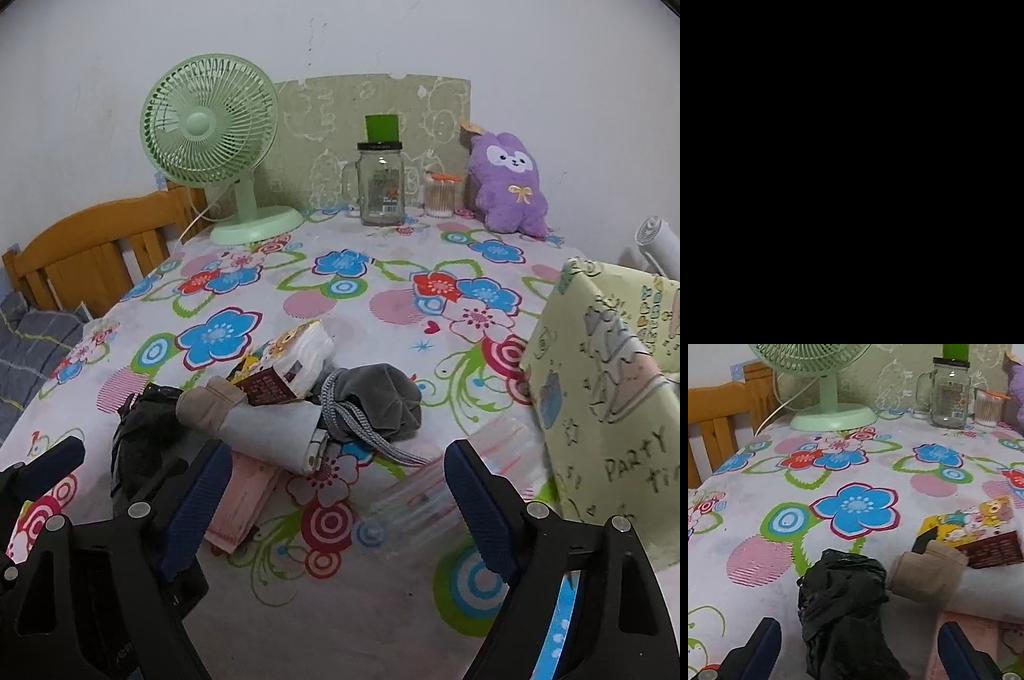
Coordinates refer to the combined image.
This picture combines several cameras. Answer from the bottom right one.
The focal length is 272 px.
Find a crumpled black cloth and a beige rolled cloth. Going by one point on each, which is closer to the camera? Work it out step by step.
Crumpled black cloth: at (850, 640), depth ≈ 12.0 cm
Beige rolled cloth: at (924, 578), depth ≈ 14.8 cm
Compare the depths: 12.0 < 14.8
Closer to the camera: crumpled black cloth
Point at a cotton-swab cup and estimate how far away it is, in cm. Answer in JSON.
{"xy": [987, 406], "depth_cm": 47.8}
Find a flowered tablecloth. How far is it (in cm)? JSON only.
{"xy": [776, 578], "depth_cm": 19.2}
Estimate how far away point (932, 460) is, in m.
0.342
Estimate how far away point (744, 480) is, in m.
0.312
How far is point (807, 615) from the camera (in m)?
0.139
